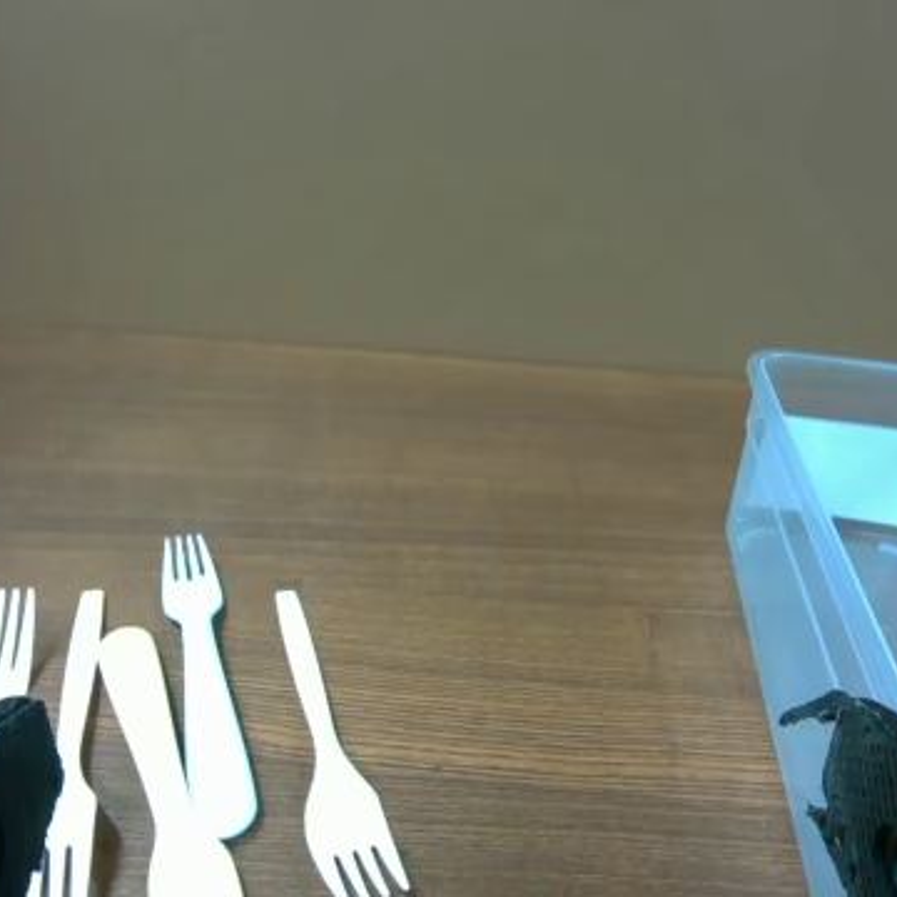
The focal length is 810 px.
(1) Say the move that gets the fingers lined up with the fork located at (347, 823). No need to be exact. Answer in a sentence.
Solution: That's 32 mm left and 158 mm down.
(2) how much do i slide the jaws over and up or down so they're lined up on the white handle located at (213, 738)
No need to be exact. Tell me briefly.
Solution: 84 mm left and 151 mm down, roughly.
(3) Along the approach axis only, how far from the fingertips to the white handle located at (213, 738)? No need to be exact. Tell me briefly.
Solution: 146 mm in the pointing direction.
